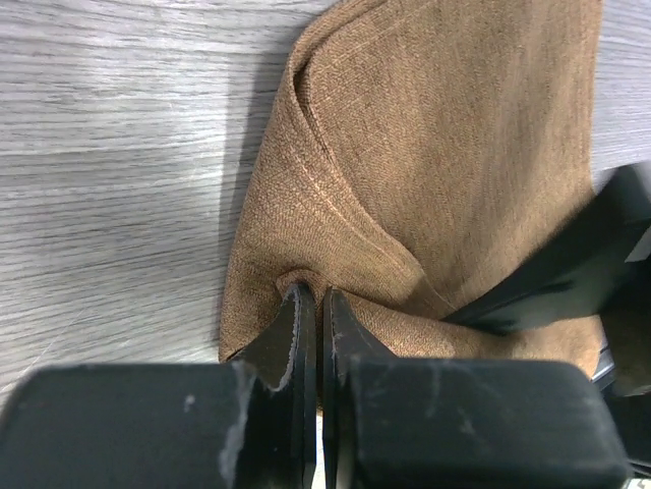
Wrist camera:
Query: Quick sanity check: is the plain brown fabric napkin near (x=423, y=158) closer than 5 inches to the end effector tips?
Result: yes
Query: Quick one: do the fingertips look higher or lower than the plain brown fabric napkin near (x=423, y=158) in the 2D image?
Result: lower
